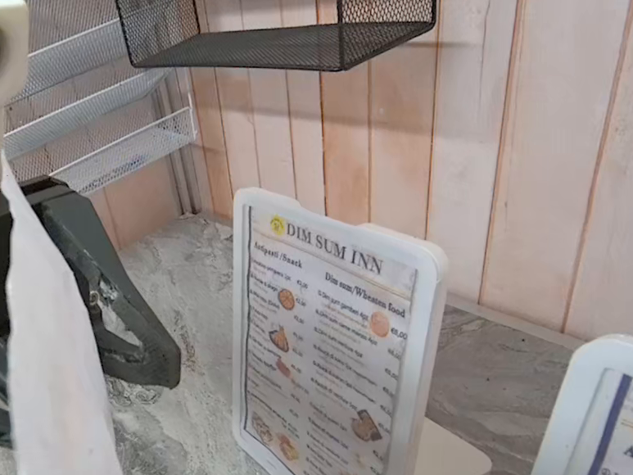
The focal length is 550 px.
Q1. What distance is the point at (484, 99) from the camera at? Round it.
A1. approx. 60 cm

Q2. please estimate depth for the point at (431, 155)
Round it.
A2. approx. 65 cm

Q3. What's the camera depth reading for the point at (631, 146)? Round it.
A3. approx. 55 cm

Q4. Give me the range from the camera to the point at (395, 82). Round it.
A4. approx. 64 cm

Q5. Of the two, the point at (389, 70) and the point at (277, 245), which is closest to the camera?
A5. the point at (277, 245)

